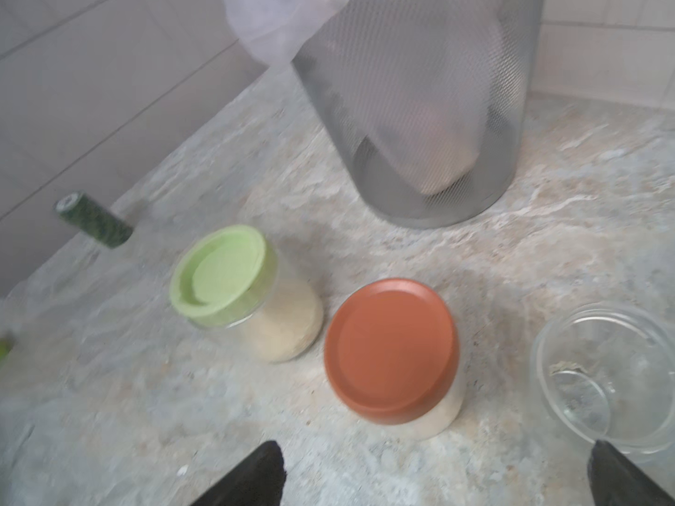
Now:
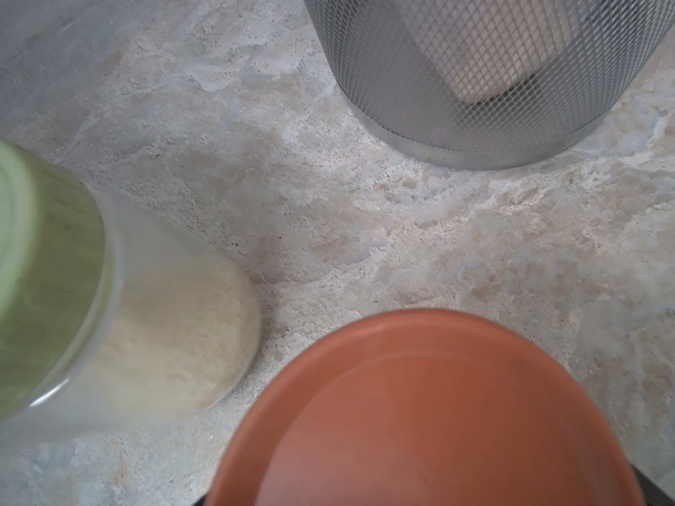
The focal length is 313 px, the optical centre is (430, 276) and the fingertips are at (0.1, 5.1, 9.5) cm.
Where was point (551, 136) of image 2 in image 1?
[472, 204]
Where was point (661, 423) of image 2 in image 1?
[539, 341]
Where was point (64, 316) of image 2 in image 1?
[263, 288]
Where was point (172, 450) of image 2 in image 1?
[277, 383]
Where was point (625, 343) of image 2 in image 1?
[518, 303]
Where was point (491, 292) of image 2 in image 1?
[444, 287]
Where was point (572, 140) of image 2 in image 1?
[484, 205]
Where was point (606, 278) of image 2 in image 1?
[507, 272]
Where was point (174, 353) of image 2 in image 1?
[285, 322]
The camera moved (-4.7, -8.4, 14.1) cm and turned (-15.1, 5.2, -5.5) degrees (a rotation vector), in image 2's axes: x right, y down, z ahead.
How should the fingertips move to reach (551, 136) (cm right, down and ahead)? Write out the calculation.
Match in image 1: (472, 204)
Lens distortion: small
With the camera's turn undone = (472, 204) rotated by (15.1, -5.2, 5.5) degrees = (458, 114)
Disparity in x = 458 - 551 = -93 px
Pixels from centre = 458 - 430 = 28 px
Depth = (focal length · move right - pixels from centre · move ahead) / disparity = (313 · (-4.7) - 28 · 14.1) / (-93) = (-1471.1 - 394.8) / (-93) = -1865.9 / (-93) = 20.1 cm
Right of the camera ≈ 7.8 cm
Down from the camera ≈ -8.4 cm
From the fingertips = (right, down, depth) - fingertips = (7.8, -8.4, 20.1) - (0.1, 5.1, 9.5) = (7.7, -13.5, 10.6) cm
Would closing now pinch that exact spot? no
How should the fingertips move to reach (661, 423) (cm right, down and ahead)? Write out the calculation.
Match in image 1: (539, 341)
Lens distortion: small
With the camera's turn undone = (539, 341) rotated by (15.1, -5.2, 5.5) degrees = (503, 265)
Disparity in x = 503 - 661 = -158 px
Pixels from centre = 503 - 430 = 73 px
Depth = (focal length · move right - pixels from centre · move ahead) / disparity = (313 · (-4.7) - 73 · 14.1) / (-158) = (-1471.1 - 1029.3) / (-158) = -2500.4 / (-158) = 15.8 cm
Right of the camera ≈ 11.7 cm
Down from the camera ≈ 6.9 cm
From the fingertips = (right, down, depth) - fingertips = (11.7, 6.9, 15.8) - (0.1, 5.1, 9.5) = (11.6, 1.8, 6.3) cm
Would closing now pinch that exact spot? no
